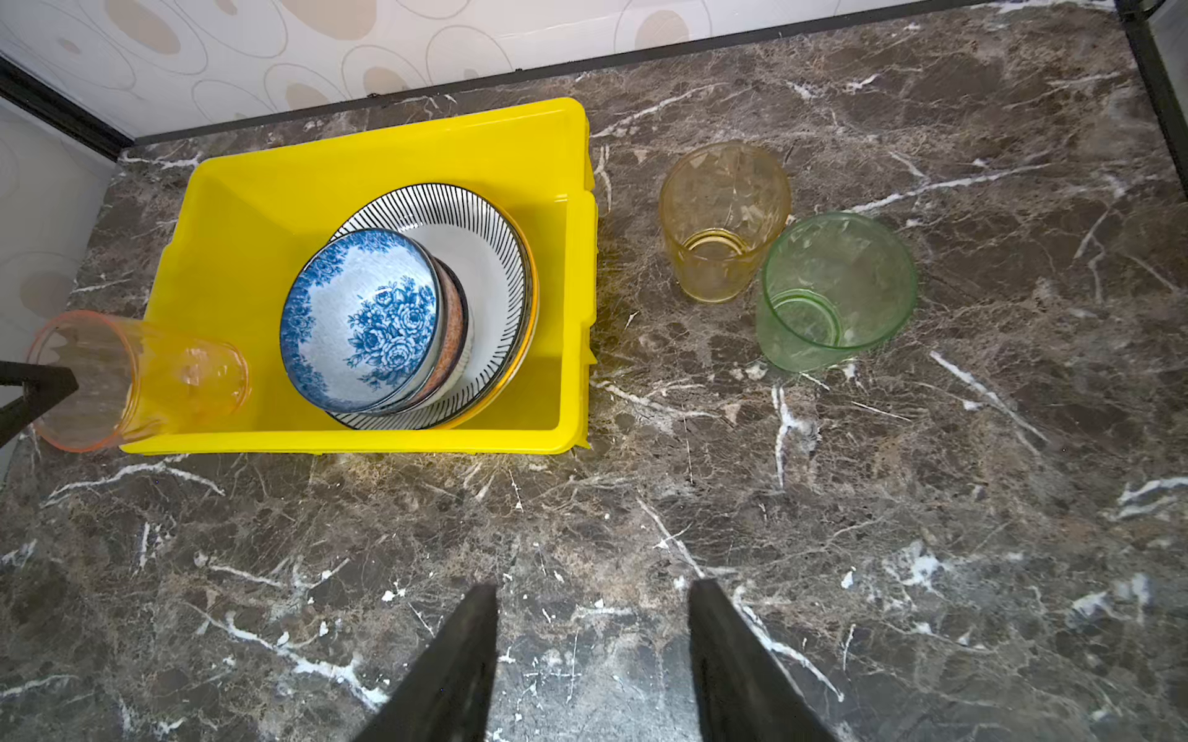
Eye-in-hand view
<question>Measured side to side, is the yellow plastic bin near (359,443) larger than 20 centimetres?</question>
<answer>yes</answer>
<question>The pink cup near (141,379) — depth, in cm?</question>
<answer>26.4 centimetres</answer>
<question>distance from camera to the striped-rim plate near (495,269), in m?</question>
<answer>0.351 metres</answer>
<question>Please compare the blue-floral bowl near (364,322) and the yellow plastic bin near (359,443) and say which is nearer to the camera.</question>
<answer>the yellow plastic bin</answer>
